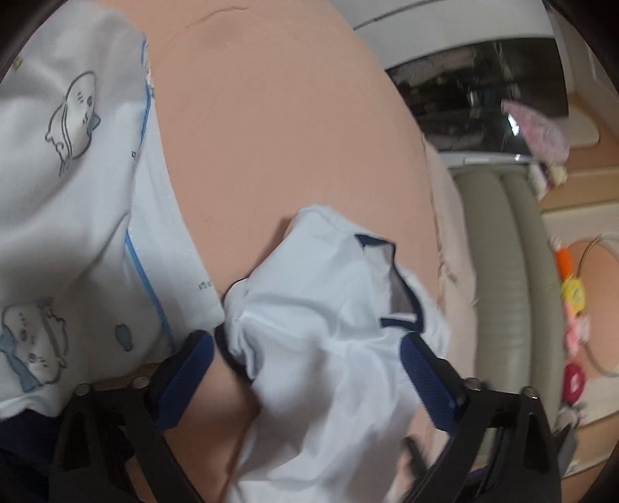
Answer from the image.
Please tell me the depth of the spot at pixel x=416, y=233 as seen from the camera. It's about 54.2 cm away.
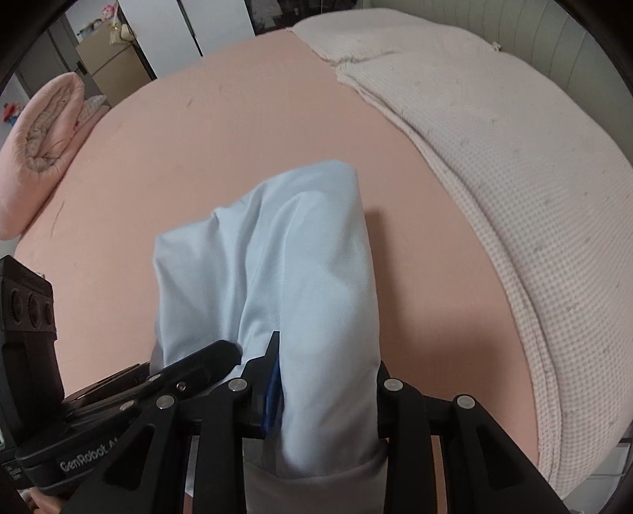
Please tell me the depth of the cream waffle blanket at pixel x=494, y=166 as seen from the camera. It's about 20.3 cm away.
